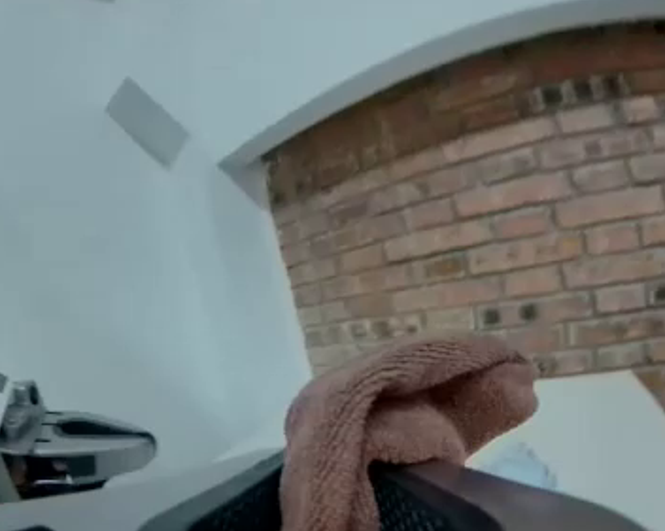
<question>Roughly how far is the point at (314, 237) from the cloth at (380, 443) in the actual scene? Measure in millimetres. Number only.</question>
<answer>723</answer>
<question>Does the point at (195, 511) appear deeper in the image than the point at (121, 452)? Answer yes or no.</question>
<answer>no</answer>
<question>Say the depth of the cloth at (380, 443). Measure in millimetres. Number only.</question>
<answer>78</answer>
<question>From where this photo was taken, how far away is the point at (303, 197)? Measure in millimetres. Number only.</question>
<answer>795</answer>
<question>Depth to the point at (257, 507), please. Measure in millimetres. Number only.</question>
<answer>66</answer>
<question>What distance is there between the point at (322, 484) and the point at (303, 197)? Measure in millimetres. Number only.</question>
<answer>775</answer>
